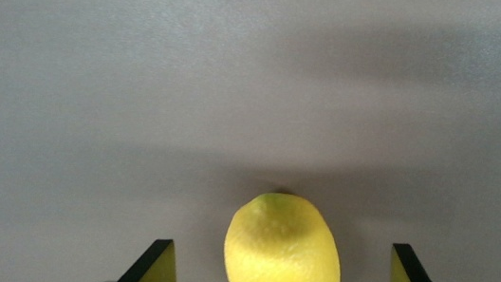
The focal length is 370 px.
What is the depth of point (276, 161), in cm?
23.5
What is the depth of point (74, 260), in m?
0.253
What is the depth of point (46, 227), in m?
0.248
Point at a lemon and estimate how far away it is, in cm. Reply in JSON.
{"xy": [283, 263], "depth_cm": 18.4}
